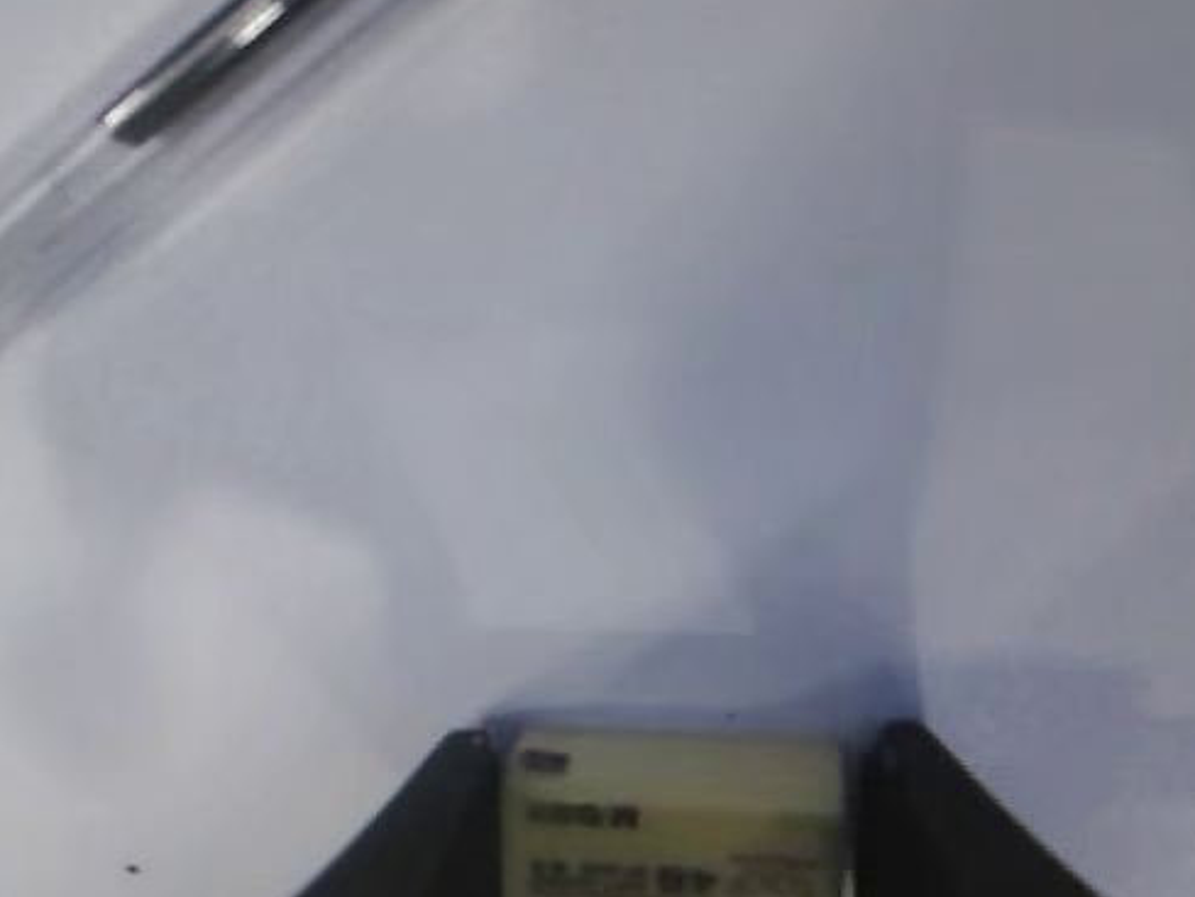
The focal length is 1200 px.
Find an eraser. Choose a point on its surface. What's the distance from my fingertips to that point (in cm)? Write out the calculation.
Where the fingertips would meet: at (675, 763), depth ≈ 12.1 cm
Eraser: at (675, 890), depth ≈ 11.0 cm
Forward = object depth − fingertip depth = 11.0 − 12.1 = -1.1 cm
Right of the fingertips ≈ 0.0 cm
Down from the fingertips ≈ 0.9 cm
Total distance = √(forward² + right² + down²) = √((-1.1)² + 0.0² + 0.9²) = 1.4 cm
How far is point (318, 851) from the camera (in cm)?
12.8
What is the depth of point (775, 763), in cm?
11.3
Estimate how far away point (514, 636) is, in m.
0.12
